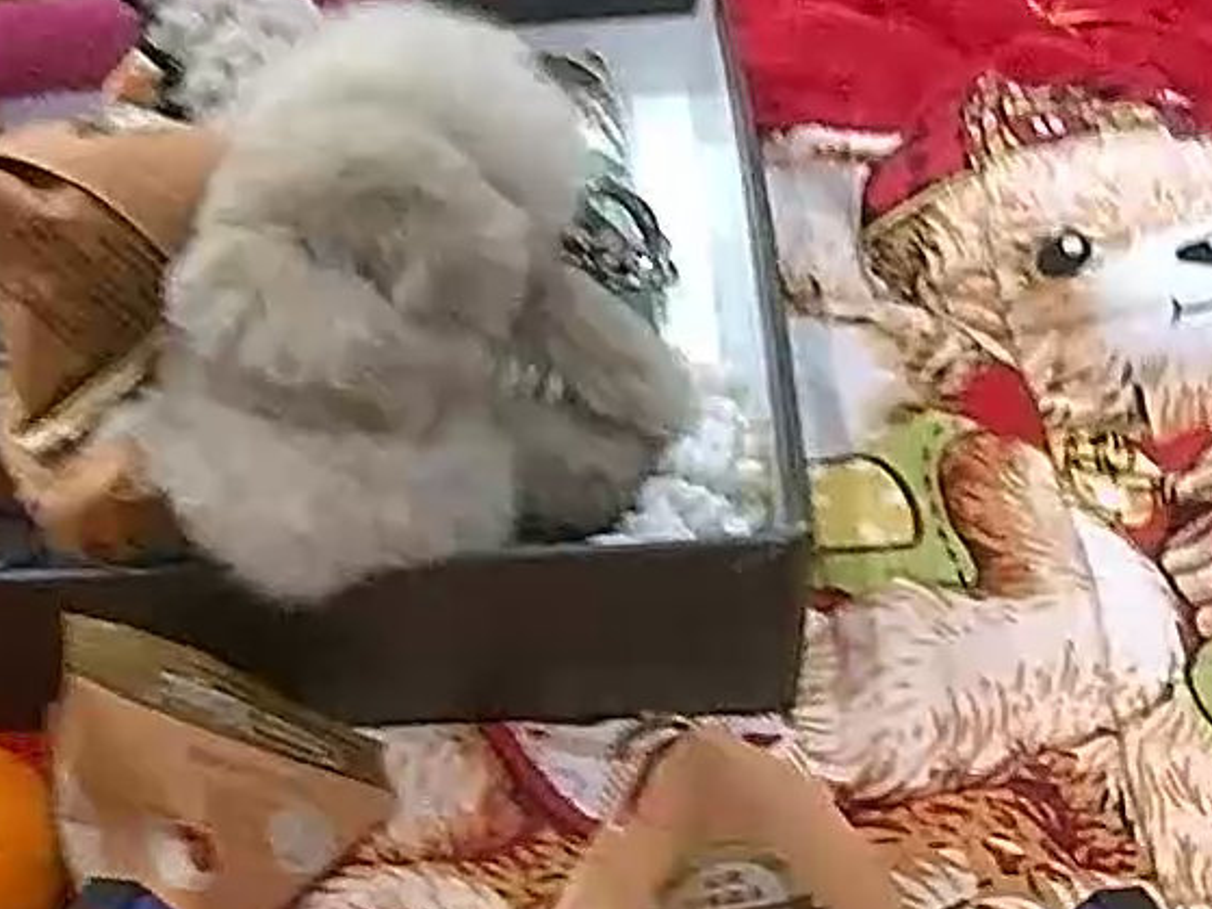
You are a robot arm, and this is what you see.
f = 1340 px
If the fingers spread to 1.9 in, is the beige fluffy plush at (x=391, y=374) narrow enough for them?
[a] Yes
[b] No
b
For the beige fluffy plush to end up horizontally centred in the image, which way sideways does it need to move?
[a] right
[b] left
a
